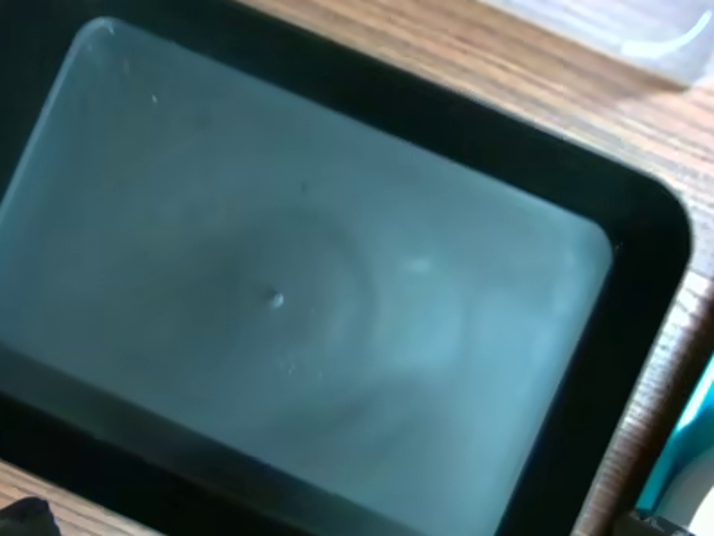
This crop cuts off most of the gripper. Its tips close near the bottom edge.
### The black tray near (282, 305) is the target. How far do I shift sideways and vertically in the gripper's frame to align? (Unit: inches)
Left: 0.9 inches, down: 1.2 inches

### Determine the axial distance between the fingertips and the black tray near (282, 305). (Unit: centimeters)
15.8 centimeters

